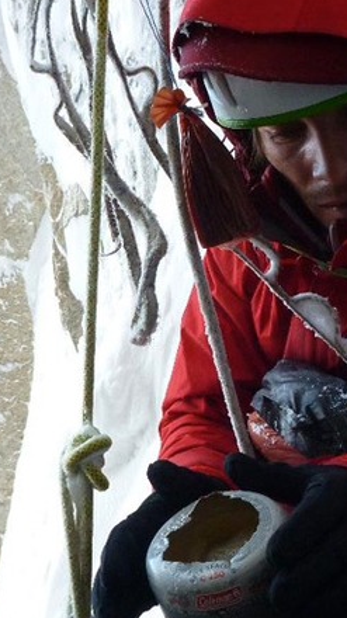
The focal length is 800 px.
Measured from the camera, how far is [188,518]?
0.63 meters

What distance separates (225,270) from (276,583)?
528 millimetres

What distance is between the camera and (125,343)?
250 cm

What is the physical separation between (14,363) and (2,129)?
1.62m

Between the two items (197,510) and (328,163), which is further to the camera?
(328,163)

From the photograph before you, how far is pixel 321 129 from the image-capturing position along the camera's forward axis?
77 centimetres

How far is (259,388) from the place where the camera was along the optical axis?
3.27 feet

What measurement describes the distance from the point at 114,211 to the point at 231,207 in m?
0.54

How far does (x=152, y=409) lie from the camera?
2.33 meters

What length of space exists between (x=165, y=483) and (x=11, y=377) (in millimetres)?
5237

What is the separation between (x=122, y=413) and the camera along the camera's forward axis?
7.98 ft

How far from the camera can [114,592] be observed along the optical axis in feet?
2.43

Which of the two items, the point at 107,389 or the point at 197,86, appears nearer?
the point at 197,86

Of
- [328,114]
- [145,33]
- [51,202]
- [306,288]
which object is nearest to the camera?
[328,114]

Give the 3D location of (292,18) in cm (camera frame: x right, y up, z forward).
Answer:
(10, 25, 70)

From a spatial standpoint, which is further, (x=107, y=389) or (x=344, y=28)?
(x=107, y=389)

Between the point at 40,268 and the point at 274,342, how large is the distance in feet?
16.0

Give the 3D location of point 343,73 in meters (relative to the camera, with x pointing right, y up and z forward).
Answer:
(0.15, 0.21, 0.71)

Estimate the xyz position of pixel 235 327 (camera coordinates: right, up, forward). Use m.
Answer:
(0.08, -0.02, 1.00)

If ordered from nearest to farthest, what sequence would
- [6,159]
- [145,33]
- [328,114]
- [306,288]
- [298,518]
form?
[298,518] → [328,114] → [306,288] → [145,33] → [6,159]

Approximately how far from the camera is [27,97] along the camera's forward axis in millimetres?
4754

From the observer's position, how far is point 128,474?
2315 mm

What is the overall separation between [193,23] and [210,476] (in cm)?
44
